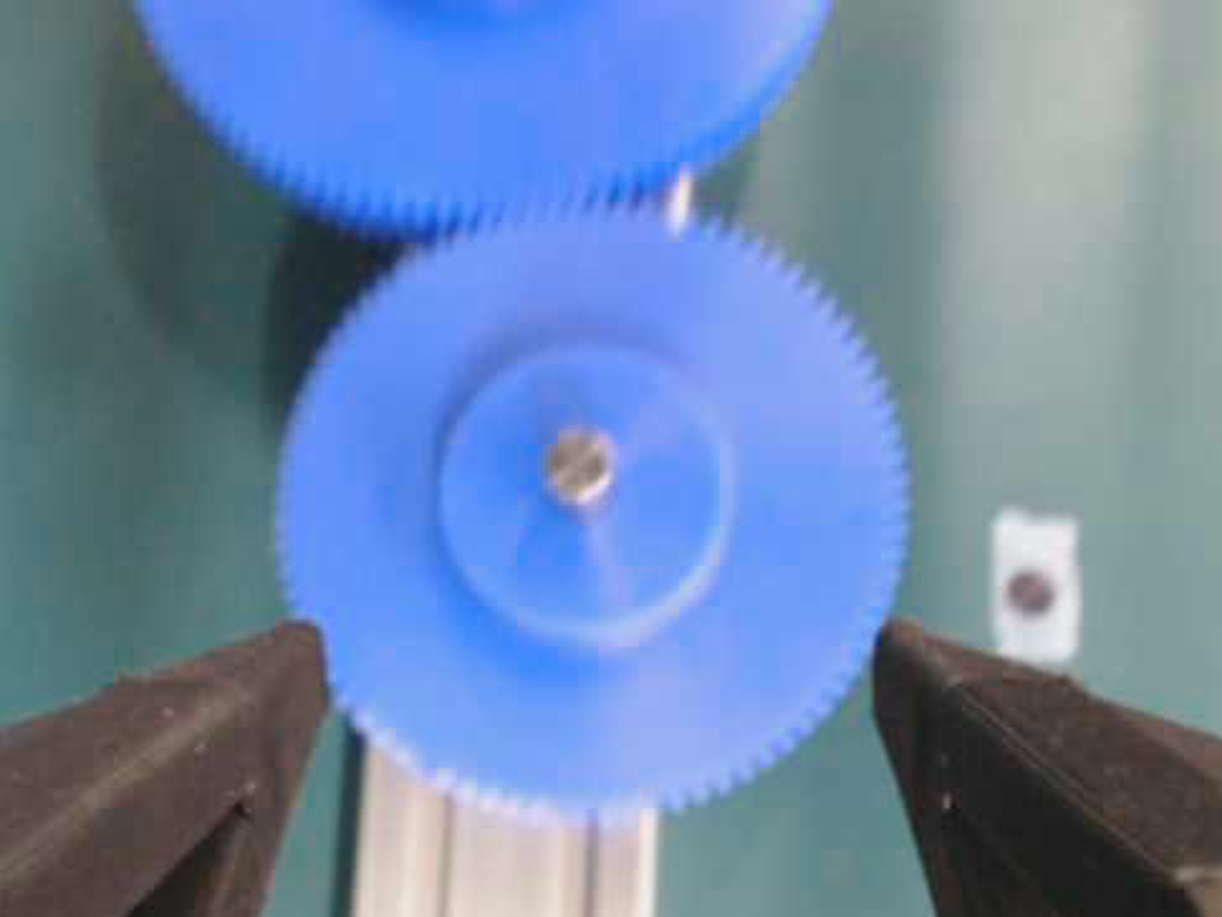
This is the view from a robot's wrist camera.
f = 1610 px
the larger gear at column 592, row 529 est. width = 122 millimetres
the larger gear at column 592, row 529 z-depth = 302 millimetres
